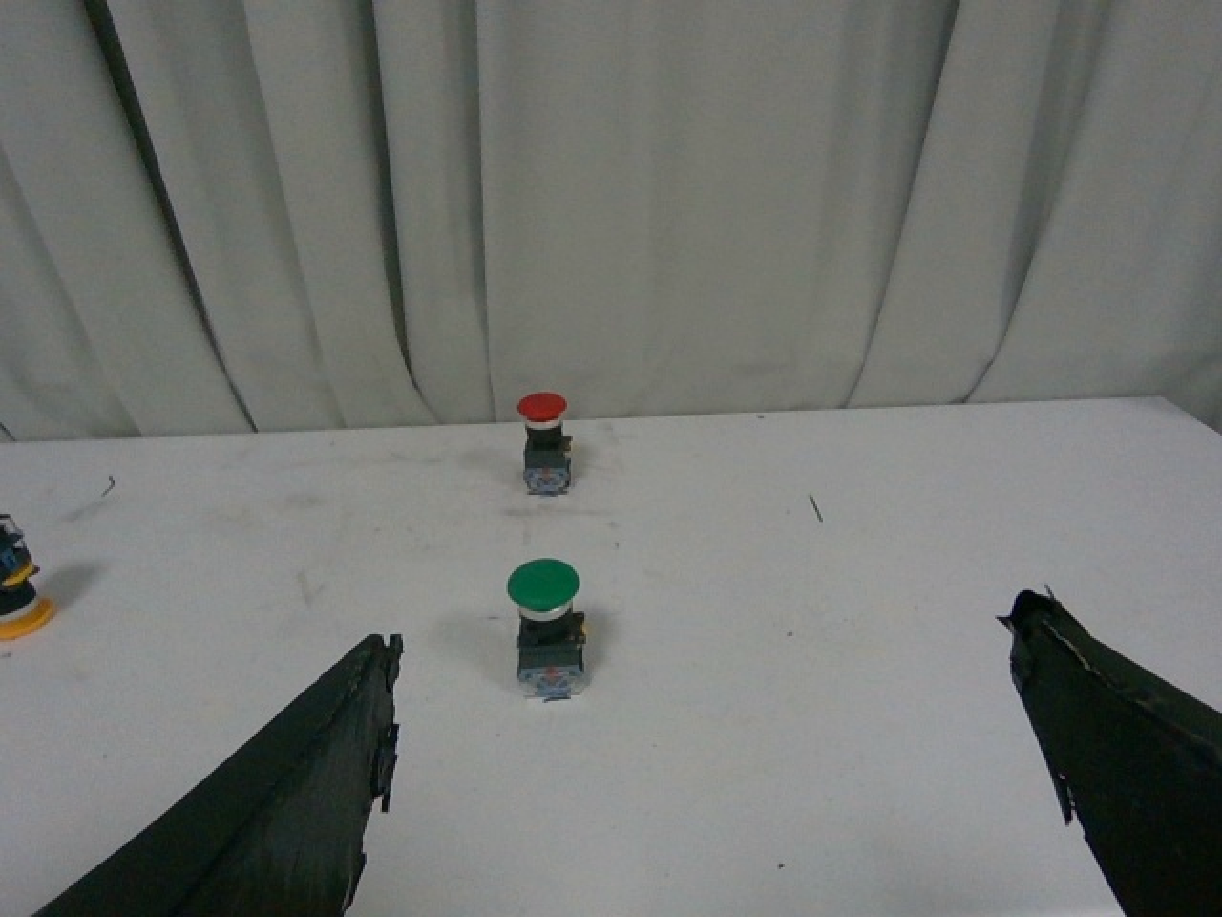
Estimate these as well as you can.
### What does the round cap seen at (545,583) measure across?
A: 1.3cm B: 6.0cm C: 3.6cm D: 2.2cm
C

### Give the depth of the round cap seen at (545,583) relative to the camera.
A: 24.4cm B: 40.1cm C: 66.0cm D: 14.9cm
B

